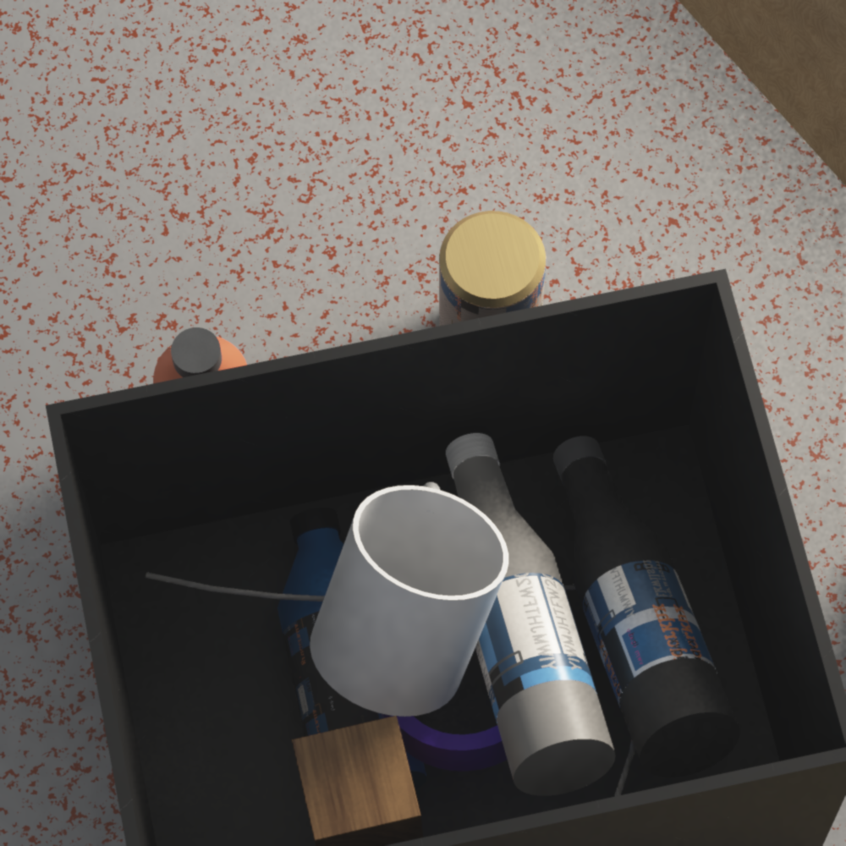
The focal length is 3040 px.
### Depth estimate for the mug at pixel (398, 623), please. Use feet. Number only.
5.6

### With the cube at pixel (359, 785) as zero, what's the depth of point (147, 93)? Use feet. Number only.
1.1

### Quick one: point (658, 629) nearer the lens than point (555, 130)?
Yes

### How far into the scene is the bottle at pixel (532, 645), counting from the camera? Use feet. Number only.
5.7

